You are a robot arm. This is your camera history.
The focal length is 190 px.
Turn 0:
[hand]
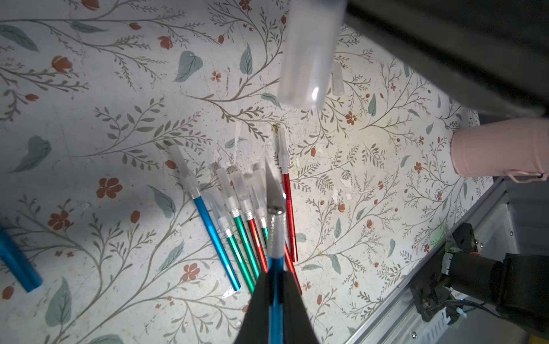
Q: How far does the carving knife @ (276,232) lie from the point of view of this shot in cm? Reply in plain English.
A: Roughly 8.7 cm from the viewpoint.
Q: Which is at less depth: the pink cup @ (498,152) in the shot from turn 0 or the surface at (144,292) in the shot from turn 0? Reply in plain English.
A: The nearer one is the surface at (144,292) in the shot from turn 0.
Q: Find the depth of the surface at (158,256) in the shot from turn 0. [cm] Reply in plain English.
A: I'd say 16.7 cm.
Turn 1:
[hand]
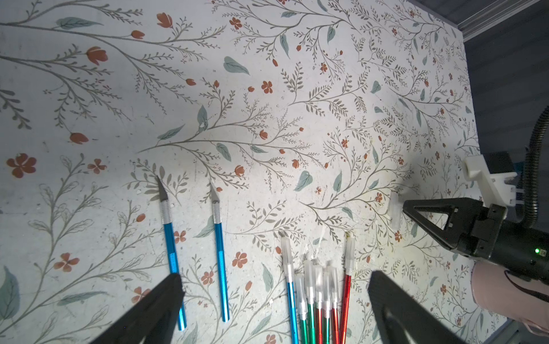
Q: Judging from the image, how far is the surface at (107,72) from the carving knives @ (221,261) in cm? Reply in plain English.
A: I get 20.3 cm.
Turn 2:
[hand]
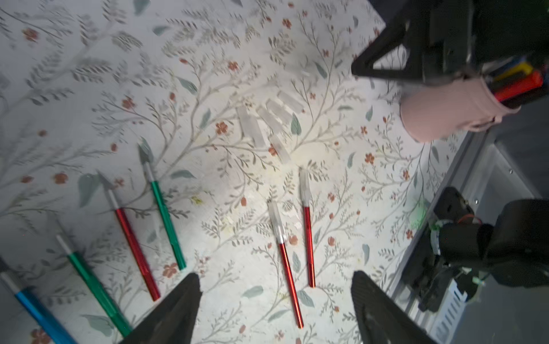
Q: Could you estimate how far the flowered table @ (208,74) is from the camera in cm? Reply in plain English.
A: 25.9 cm or so.
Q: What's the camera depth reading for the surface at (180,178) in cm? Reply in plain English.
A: About 22.3 cm.
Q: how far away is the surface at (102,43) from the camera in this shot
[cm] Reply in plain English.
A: 22.6 cm, roughly.
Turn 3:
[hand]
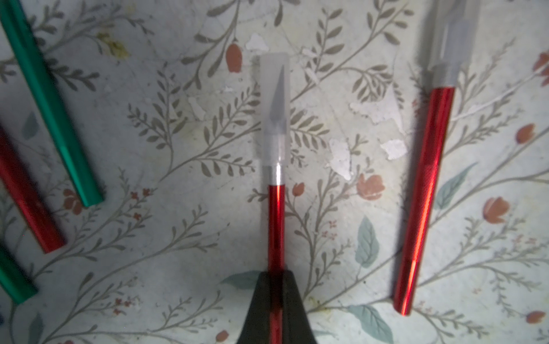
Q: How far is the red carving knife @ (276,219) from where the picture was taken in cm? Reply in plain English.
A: It's roughly 8.7 cm from the lens.
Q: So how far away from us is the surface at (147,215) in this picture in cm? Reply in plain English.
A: Close to 9.6 cm.
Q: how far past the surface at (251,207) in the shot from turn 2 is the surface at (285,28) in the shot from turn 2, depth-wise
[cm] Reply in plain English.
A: Approximately 7.4 cm.
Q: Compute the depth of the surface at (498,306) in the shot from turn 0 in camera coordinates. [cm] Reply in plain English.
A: 26.8 cm.
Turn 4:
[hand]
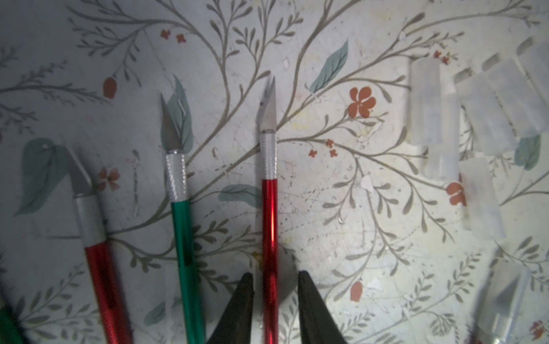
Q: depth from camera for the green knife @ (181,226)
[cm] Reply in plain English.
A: Estimated at 8.6 cm.
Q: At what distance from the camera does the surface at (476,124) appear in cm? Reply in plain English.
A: Looks like 10.4 cm.
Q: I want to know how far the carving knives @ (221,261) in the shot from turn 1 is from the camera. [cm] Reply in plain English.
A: About 19.9 cm from the camera.
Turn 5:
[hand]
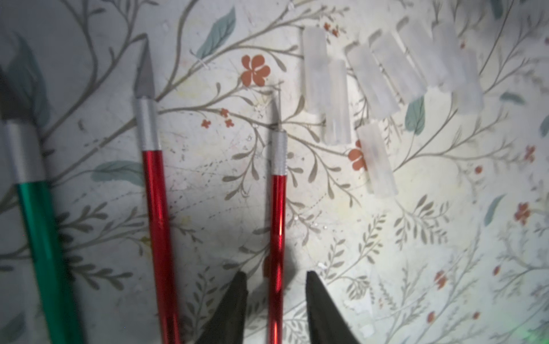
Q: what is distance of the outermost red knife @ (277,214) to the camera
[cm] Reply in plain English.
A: Depth: 9.5 cm.
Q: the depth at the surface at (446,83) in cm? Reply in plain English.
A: 13.1 cm from the camera.
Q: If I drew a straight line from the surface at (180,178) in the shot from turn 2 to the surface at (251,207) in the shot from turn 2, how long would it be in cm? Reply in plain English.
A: Close to 9.0 cm.
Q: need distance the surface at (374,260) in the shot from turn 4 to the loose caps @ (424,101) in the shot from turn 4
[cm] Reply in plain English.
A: Somewhere around 8.3 cm.
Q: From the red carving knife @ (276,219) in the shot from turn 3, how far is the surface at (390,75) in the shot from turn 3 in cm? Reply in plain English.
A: Roughly 7.5 cm.
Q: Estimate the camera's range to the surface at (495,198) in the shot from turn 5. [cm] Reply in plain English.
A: About 14.9 cm.
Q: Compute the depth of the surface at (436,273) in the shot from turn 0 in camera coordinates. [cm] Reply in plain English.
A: 32.1 cm or so.
